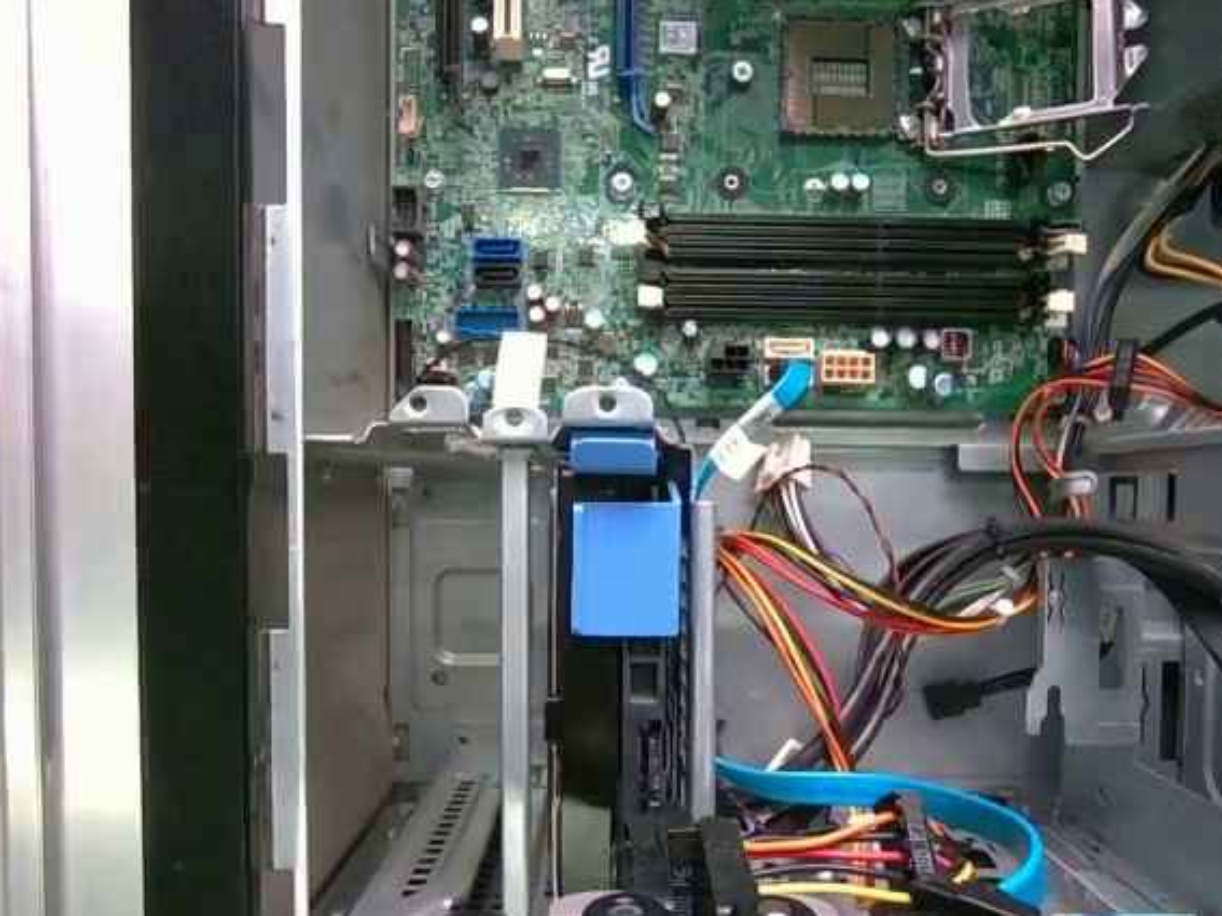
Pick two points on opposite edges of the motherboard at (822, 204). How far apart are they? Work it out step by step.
Real span ≈ 24.2 cm
Edges: (393, 204), (1076, 204)
Span in the image = 1076 − 393 = 683 px
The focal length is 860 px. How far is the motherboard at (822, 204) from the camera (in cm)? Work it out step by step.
Depth = focal length × real span / span in the image = 860 × 24.2 / 683 = 30.5 cm
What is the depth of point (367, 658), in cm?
28.1
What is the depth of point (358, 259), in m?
0.270
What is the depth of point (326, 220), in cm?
24.0
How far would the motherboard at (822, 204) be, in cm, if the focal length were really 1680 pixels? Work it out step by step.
Depth = focal length × real span / span in the image = 1680 × 24.2 / 683 = 59.5 cm
